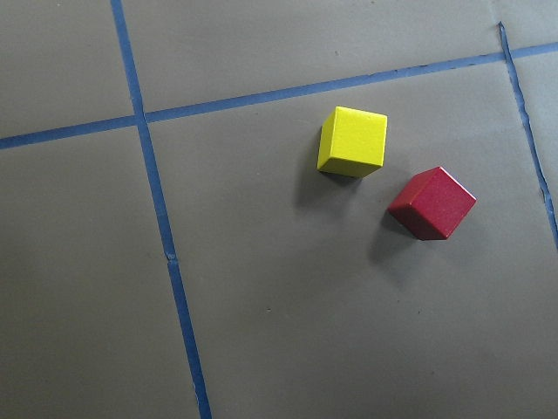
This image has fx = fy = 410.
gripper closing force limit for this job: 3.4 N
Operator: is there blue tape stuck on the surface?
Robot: yes, there are strips of blue tape on it.
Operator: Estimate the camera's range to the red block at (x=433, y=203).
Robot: 36.6 centimeters.
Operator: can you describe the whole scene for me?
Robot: a yellow block and a red block sit near each other on a plain grey surface. strips of blue tape cross the surface and mark out sections, and both blocks cast soft shadows.
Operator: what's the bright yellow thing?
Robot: a yellow block
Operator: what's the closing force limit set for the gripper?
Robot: 3.4 N
